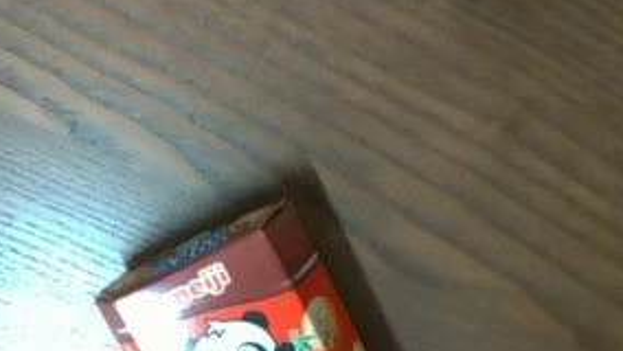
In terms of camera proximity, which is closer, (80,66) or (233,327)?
(233,327)

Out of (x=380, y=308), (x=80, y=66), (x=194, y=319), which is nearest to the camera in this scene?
(x=194, y=319)

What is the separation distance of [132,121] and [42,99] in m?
0.034

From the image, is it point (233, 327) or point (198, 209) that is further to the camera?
point (198, 209)

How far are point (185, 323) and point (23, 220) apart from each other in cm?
8.2

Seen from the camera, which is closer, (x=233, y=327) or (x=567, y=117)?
(x=233, y=327)

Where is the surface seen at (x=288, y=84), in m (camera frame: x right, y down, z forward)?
(-0.009, -0.034, 0.270)

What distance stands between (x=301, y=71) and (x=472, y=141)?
71 mm

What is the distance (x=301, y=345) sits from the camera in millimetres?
244

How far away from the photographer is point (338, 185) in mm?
277

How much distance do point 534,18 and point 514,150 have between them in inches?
1.98

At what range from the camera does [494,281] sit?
0.940 ft

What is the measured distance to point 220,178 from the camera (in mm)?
274

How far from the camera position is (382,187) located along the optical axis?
27.8cm

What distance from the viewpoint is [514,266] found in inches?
11.25

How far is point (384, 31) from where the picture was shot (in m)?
0.268

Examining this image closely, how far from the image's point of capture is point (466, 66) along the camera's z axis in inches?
10.70

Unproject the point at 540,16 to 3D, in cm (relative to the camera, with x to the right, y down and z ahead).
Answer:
(8.7, -6.0, 27.0)

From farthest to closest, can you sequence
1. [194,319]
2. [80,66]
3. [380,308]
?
1. [380,308]
2. [80,66]
3. [194,319]

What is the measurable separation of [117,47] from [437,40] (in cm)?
11.9

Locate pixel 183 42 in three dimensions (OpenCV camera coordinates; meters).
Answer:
(-0.047, -0.049, 0.266)

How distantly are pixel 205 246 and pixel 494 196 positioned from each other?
0.116m

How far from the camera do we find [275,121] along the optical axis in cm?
27.2
